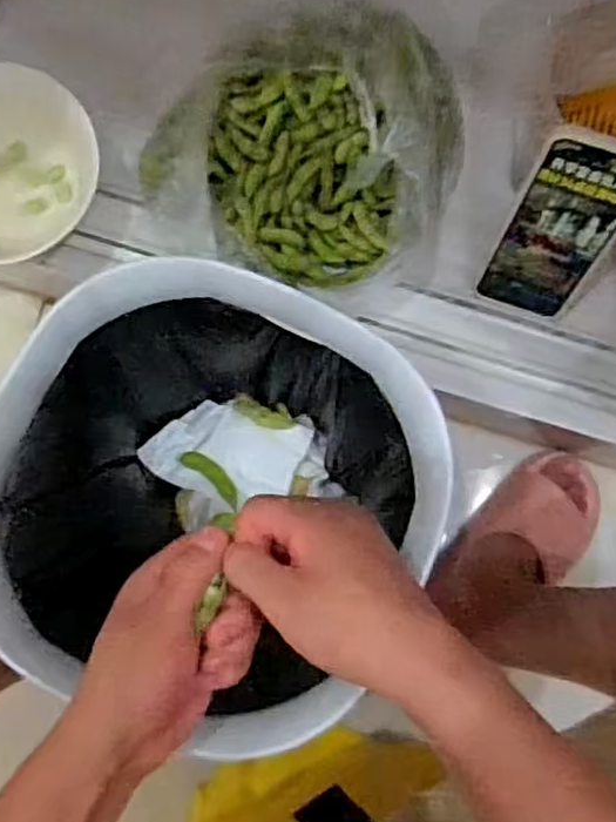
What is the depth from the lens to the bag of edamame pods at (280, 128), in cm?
59.1
